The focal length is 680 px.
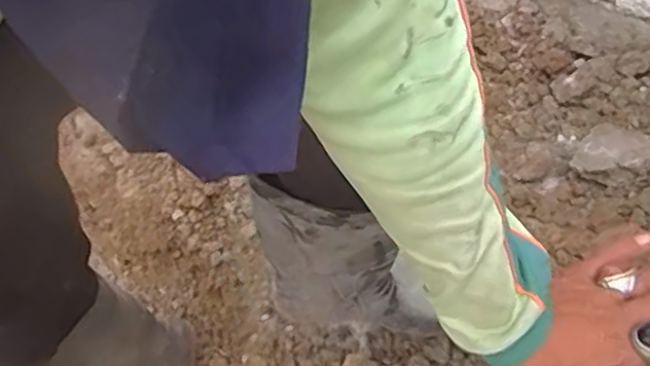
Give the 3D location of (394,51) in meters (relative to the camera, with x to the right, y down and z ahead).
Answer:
(0.033, -0.063, 0.317)

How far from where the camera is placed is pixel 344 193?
0.60 metres

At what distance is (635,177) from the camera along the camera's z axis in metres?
0.97

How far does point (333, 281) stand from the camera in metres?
0.78

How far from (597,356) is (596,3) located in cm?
84.7

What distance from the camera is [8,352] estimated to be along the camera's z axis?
2.271 ft

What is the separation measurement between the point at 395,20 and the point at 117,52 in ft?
0.45

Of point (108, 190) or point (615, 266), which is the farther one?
point (108, 190)

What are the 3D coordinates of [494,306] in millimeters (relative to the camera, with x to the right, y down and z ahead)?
(108, 79, 428)

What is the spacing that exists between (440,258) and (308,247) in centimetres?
28.7

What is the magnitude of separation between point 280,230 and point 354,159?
1.046 feet

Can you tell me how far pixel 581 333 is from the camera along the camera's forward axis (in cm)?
45.8

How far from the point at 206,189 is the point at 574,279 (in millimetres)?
752

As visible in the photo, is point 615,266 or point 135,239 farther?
point 135,239

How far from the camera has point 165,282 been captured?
119.4 cm

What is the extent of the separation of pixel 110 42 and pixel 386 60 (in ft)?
0.47

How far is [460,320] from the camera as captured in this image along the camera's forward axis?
0.44m

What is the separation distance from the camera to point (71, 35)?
211 millimetres

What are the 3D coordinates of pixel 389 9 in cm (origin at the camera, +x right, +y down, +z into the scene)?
(2.9, -7.8, 29.9)

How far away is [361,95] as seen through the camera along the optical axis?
33.0cm
